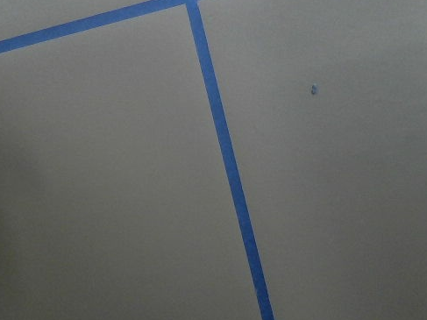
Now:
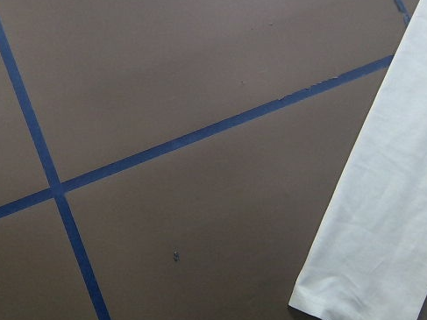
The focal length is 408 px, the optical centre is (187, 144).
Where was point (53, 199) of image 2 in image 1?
[183, 5]
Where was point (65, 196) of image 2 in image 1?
[197, 4]
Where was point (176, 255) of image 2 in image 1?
[315, 88]
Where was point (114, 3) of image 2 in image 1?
out of view
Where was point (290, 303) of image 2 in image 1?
out of view
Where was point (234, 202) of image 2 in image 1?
[395, 36]
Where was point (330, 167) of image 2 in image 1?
out of view
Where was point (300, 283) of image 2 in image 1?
out of view
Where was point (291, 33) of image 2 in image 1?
out of view
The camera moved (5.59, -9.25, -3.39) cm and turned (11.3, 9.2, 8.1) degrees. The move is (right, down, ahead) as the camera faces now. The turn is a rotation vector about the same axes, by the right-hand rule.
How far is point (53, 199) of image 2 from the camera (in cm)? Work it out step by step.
Match in image 1: (183, 5)
Lens distortion: small
With the camera's turn undone = (183, 5) rotated by (-11.3, -9.2, -8.1) degrees = (105, 95)
Parallax in y = 95 − 199 = -104 px
Pixels from centre = 95 − 144 = -49 px
Depth = (focal length × move down − pixels from centre × move ahead) ÷ parallax = (408 × (-9.25) − (-49) × (-3.39)) ÷ (-104) = (-3774 − 166.11) ÷ (-104) = -3940.11 ÷ (-104) = 37.9 cm
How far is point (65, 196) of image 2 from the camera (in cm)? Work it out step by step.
Match in image 1: (197, 4)
Lens distortion: small
With the camera's turn undone = (197, 4) rotated by (-11.3, -9.2, -8.1) degrees = (119, 93)
Parallax in y = 93 − 196 = -103 px
Pixels from centre = 93 − 144 = -51 px
Depth = (focal length × move down − pixels from centre × move ahead) ÷ parallax = (408 × (-9.25) − (-51) × (-3.39)) ÷ (-103) = (-3774 − 172.89) ÷ (-103) = -3946.89 ÷ (-103) = 38.3 cm
